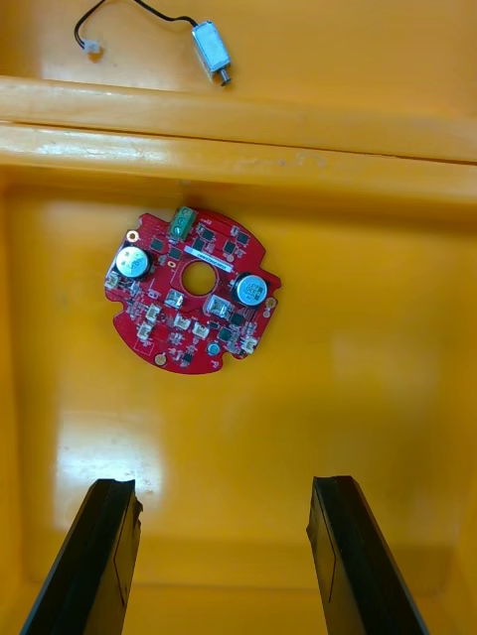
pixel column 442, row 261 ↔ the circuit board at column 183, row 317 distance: 15.1 cm
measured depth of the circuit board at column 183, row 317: 21.4 cm
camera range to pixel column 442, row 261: 22.3 cm
